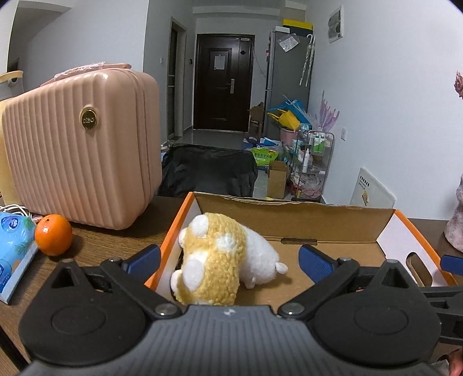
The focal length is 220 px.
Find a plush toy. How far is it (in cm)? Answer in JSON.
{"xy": [222, 252], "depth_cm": 18.2}
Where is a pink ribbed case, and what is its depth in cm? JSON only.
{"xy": [98, 174], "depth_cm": 24.2}
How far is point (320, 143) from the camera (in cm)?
158.9
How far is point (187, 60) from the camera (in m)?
3.46
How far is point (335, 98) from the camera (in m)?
1.63
